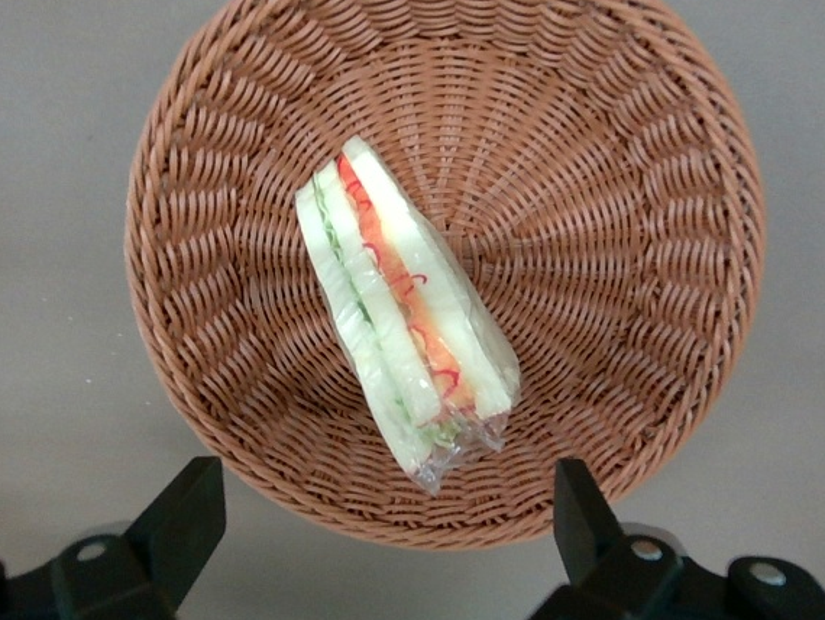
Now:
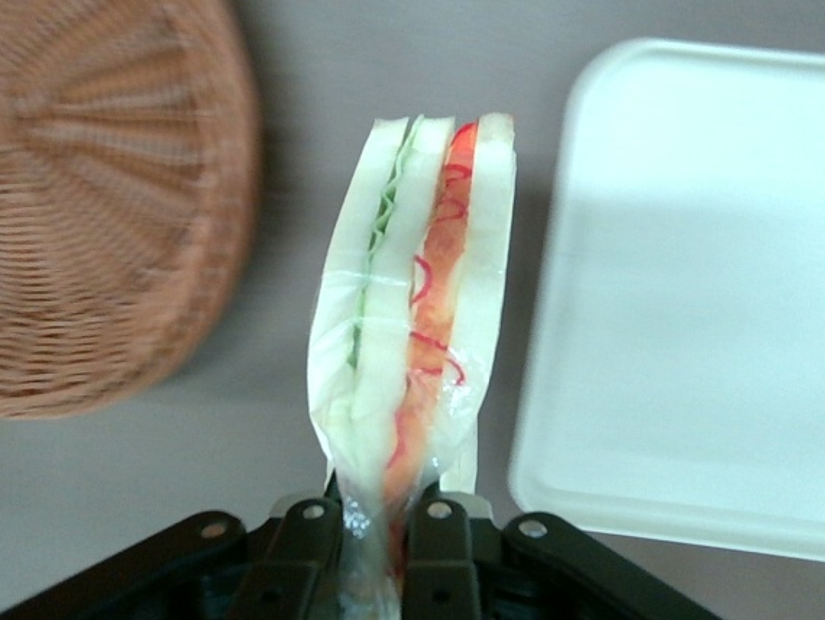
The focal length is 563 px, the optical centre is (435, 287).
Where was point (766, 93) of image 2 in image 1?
out of view
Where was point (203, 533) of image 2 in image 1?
on the gripper
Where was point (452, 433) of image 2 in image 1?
moved
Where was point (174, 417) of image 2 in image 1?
hidden
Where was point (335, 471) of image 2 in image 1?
on the gripper
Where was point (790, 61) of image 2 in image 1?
out of view
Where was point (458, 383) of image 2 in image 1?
moved
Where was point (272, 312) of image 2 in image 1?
hidden
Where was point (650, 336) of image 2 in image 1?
out of view
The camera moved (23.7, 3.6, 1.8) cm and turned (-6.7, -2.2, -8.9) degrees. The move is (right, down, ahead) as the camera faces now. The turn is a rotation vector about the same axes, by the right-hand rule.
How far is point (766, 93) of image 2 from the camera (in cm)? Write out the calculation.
Same point in image 1: out of view, so can't triangulate
Depth ≈ 25.4 cm
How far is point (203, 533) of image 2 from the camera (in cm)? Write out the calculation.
Same point in image 1: it moves with the camera, so can't triangulate
Depth ≈ 10.6 cm
